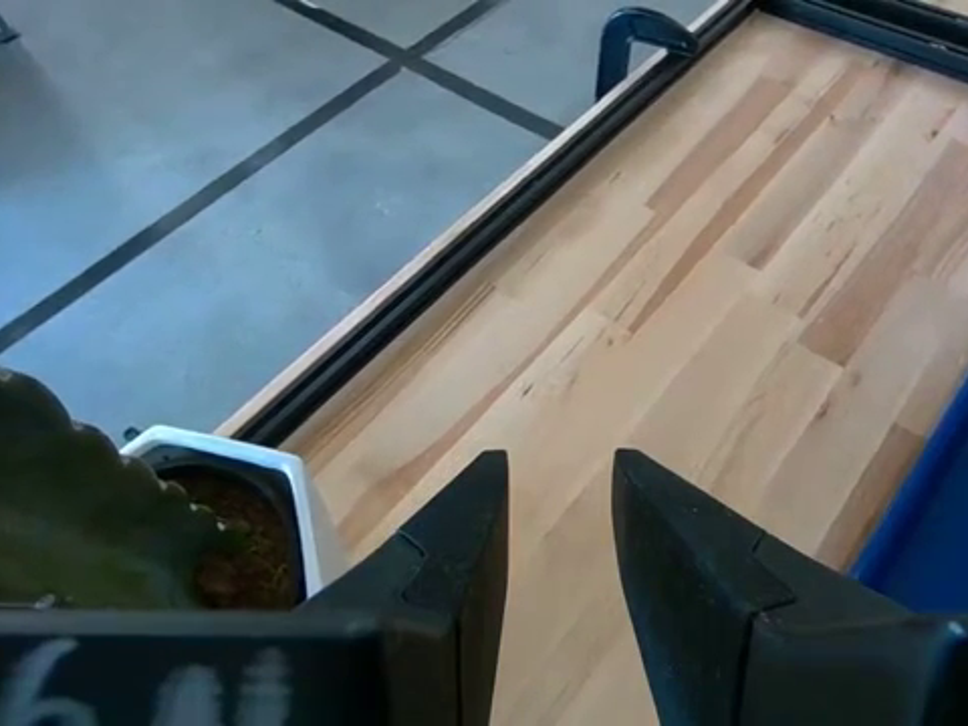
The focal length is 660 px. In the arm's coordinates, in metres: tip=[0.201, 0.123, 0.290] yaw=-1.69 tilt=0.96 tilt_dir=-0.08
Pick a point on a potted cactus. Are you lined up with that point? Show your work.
Potted cactus: pixel (17, 517)
Where the gripper would land if it went straight down: (561, 721)
Gap right in the picture ≈ -0.145 m
Gap up in the picture ≈ 0.020 m
Picture right, in the arm's axes = (cos(yaw), sin(yaw)) = (cos(-1.69), sin(-1.69)) = (-0.119, -0.993)
Picture up, in the arm's axes = (-sin(yaw), cos(yaw)) = (0.993, -0.119)
Move = gap right * picture right + gap up * picture up = -0.145 * (-0.119, -0.993) + 0.020 * (0.993, -0.119) = (0.037, 0.142) m
New position = tip + move = (0.201, 0.123) + (0.037, 0.142) = (0.238, 0.265) m
Length of the move = sqrt(0.037^2 + 0.142^2) = 0.147 m
Lined up (within 0.02 m)? 0.147 >= 0.02, so no
